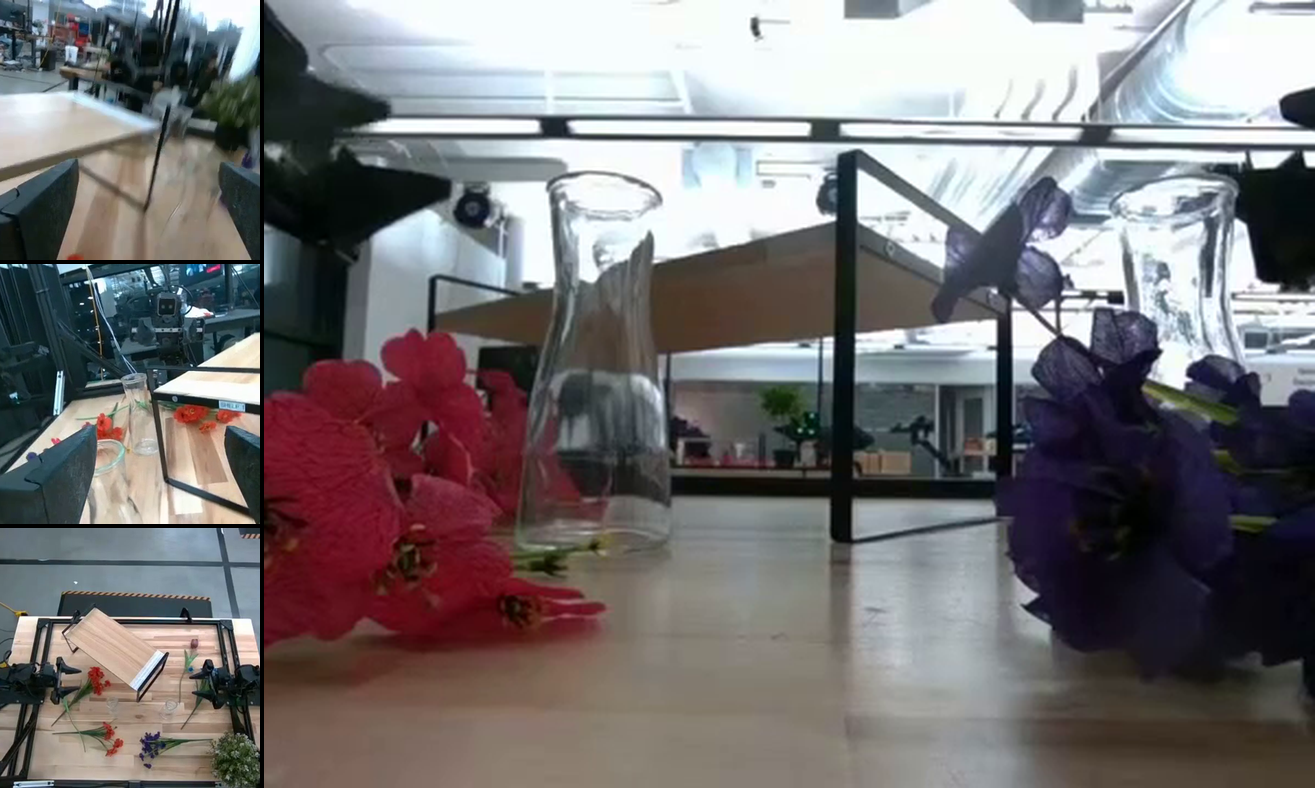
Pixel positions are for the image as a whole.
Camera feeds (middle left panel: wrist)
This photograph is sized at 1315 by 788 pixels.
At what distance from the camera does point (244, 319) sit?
1.090m

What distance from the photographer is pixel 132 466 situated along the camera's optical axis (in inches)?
15.98

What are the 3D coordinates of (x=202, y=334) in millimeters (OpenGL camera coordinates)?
(180, 147, -567)

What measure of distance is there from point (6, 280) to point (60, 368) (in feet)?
7.445

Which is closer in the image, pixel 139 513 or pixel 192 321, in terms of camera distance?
pixel 139 513

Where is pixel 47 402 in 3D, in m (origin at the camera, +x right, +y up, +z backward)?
(-0.289, -0.032, -0.836)

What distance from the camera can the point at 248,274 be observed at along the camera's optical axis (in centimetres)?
292.9

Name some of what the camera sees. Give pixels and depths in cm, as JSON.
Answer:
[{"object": "vases", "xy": [138, 411], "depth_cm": 42.8}]

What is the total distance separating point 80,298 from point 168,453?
349.8cm

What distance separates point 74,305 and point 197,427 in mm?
3462

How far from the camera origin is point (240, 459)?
0.294 feet

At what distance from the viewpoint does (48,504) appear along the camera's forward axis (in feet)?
0.208

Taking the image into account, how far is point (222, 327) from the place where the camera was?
1113mm

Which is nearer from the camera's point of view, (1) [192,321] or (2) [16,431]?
(1) [192,321]

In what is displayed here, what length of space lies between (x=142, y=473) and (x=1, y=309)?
8.741 ft

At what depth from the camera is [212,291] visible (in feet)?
4.745

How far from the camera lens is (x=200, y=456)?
0.395 meters
